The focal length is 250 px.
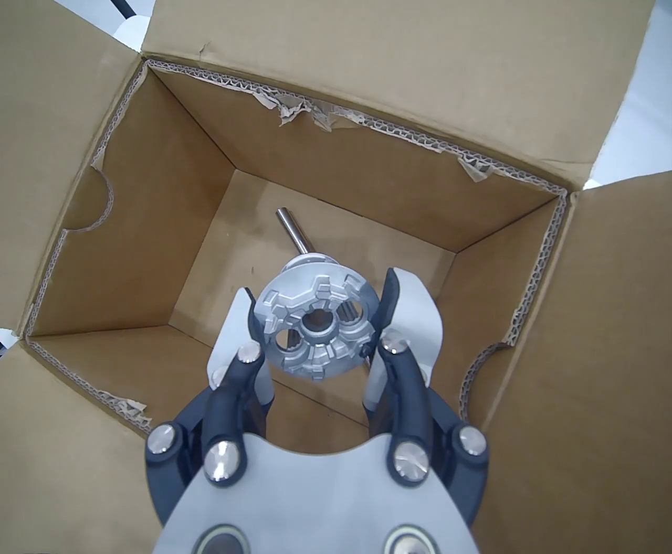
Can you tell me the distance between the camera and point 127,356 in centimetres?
21.5

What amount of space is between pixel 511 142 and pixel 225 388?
17.3 centimetres

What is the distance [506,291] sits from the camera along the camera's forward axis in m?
0.14

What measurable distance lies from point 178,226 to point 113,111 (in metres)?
0.12

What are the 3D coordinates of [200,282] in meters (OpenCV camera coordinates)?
(-0.156, 0.003, 0.314)

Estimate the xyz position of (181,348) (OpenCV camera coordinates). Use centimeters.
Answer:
(-15.4, 7.2, 27.1)

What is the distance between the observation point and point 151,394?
0.598ft

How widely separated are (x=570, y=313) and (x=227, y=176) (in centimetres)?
34.0

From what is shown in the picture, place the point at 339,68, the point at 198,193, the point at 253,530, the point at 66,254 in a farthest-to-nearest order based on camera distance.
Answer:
the point at 198,193 → the point at 66,254 → the point at 339,68 → the point at 253,530

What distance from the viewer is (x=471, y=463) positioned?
0.203 feet

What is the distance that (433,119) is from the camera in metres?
0.13

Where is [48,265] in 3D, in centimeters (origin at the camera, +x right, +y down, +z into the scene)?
(-20.2, -1.3, 17.4)

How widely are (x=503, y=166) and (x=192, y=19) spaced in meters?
0.22

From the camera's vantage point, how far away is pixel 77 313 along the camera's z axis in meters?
0.21

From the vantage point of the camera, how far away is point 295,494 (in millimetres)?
53

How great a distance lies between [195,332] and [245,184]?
192 millimetres

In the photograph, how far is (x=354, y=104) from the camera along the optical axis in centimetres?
14.1

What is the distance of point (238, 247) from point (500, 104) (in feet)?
0.92

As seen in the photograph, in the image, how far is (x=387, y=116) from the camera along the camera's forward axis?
0.14m

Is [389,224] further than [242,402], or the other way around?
[389,224]

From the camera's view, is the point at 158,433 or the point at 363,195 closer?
the point at 158,433

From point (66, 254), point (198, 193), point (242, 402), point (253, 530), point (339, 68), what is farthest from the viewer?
point (198, 193)
